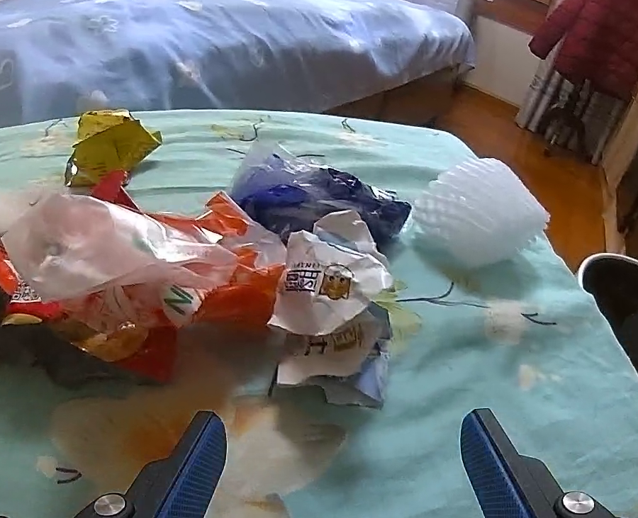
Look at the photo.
### Guess how far the point at (70, 484) is from the lens. Answer in a sentence.
From where the picture was taken, the point at (70, 484) is about 153 mm away.

### which of the point at (52, 31) and the point at (199, 4) does the camera see from farther away
Answer in a sentence.
Measured from the camera, the farther of the point at (52, 31) and the point at (199, 4) is the point at (199, 4).

### Give the depth of the point at (190, 39) relative to the camera. Tell me briefly.
The depth of the point at (190, 39) is 605 mm.

### How far is the point at (199, 4) from the point at (190, 39)? Answer in a sentence.
The direct distance between the point at (199, 4) and the point at (190, 39) works out to 117 mm.

### How much more distant from the viewpoint is the point at (432, 69) than the point at (344, 82)? Answer in a sentence.
The distance from the camera to the point at (432, 69) exceeds that to the point at (344, 82) by 453 mm.

